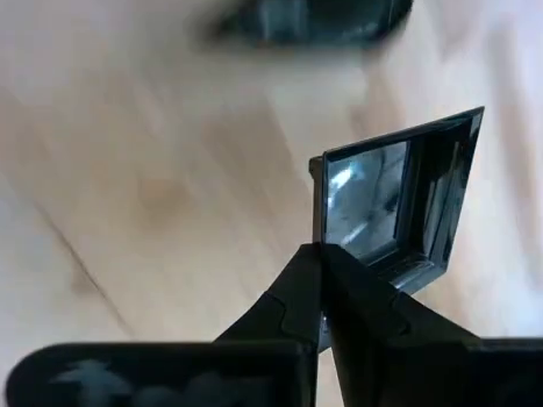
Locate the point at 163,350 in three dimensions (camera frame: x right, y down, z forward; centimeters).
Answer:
(-1.0, 1.3, 3.5)

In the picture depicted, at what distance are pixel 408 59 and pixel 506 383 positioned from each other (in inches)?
7.89

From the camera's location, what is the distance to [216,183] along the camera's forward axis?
0.186 meters

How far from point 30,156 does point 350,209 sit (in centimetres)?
12.8

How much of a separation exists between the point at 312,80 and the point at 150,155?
0.087m

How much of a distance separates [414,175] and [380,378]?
0.091 metres

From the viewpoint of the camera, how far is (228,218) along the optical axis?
0.194 metres

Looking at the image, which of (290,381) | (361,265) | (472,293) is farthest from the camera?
(472,293)

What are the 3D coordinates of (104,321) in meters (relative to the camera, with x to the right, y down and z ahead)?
(-0.080, 0.056, 0.183)

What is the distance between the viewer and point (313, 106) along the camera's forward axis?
195 millimetres

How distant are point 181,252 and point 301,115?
92 millimetres

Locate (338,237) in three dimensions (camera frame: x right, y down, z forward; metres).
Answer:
(0.024, 0.012, 0.132)

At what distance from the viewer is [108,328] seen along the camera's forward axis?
0.185m

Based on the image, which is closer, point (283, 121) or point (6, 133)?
point (6, 133)

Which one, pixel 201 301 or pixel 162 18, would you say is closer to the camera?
pixel 162 18

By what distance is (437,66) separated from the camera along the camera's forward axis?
0.675 feet

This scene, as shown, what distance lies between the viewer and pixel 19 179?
0.155 m

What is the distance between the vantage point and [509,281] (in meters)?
0.282

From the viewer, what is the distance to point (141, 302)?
0.617 ft

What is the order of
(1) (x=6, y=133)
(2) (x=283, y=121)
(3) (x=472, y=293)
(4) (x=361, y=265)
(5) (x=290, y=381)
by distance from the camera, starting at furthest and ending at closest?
1. (3) (x=472, y=293)
2. (2) (x=283, y=121)
3. (1) (x=6, y=133)
4. (4) (x=361, y=265)
5. (5) (x=290, y=381)

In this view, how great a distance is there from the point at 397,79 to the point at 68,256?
0.613 ft

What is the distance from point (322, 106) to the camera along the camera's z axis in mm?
197

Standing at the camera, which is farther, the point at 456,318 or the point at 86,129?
the point at 456,318
